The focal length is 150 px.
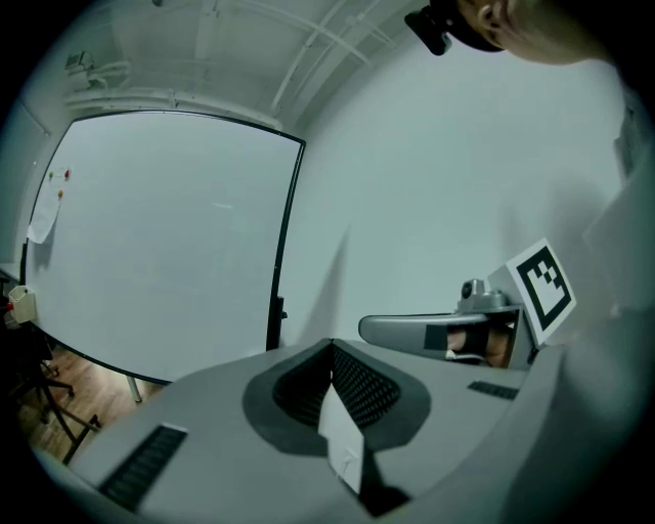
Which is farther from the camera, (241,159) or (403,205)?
(403,205)

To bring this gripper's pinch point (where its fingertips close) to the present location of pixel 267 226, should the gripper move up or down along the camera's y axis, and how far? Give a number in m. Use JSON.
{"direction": "up", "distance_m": 0.165}

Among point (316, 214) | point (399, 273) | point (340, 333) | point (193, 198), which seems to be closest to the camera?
point (193, 198)

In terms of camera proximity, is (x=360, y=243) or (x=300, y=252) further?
(x=300, y=252)

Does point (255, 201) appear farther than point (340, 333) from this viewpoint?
No

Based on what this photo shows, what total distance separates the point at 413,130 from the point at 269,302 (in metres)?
1.056

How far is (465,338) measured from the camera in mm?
89

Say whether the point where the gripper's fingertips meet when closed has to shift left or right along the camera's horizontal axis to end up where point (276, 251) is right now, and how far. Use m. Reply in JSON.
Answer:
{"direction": "left", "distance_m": 0.176}

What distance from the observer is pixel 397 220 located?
628 millimetres

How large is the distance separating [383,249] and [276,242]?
0.445 m

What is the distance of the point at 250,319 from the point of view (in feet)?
1.461

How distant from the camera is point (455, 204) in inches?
17.30

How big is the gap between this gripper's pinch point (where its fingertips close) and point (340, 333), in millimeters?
711

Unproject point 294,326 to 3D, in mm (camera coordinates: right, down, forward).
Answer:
(-263, 502, 1111)

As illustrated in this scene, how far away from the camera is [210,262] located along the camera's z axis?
1.273ft

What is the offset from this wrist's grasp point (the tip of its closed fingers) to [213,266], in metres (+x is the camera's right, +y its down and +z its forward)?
(-0.347, -0.038, 0.283)

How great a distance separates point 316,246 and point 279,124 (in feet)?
4.920

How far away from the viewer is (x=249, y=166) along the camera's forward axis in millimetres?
428

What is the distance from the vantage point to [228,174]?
1.306 ft

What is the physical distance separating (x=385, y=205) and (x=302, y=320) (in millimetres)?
897

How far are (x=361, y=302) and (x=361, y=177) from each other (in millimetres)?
728

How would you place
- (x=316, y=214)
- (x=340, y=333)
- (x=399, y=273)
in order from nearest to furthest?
(x=399, y=273) → (x=340, y=333) → (x=316, y=214)

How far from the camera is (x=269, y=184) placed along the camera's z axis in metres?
0.466

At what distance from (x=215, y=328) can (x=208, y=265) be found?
0.636ft

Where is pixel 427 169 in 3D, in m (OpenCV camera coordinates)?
(0.425, -0.398, 0.543)

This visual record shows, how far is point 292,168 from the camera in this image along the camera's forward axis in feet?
1.644

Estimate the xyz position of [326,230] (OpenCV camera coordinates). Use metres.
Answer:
(-0.012, -0.207, 1.030)
